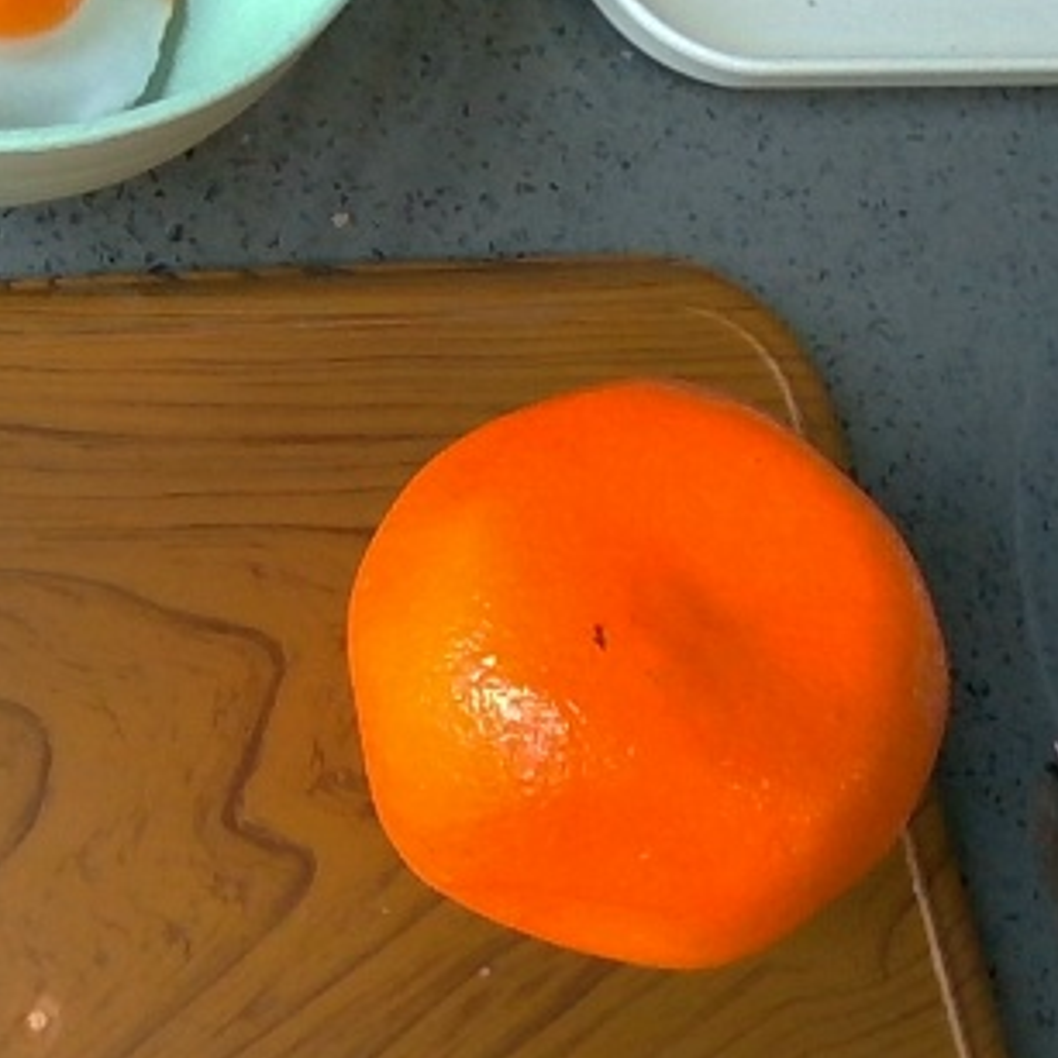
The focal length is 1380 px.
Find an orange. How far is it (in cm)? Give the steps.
Location: (649, 649)
Endpoints: (357, 576), (932, 768)
Apparent size = √((932 − 357)² + (768 − 576)²) = 606 px
Real size ≈ 7.0 cm
Distance = focal length × real size / apparent size = 1380 × 7.0 / 606 = 15.9 cm
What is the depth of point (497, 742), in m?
0.150
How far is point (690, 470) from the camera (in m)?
0.162
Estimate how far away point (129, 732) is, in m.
0.189
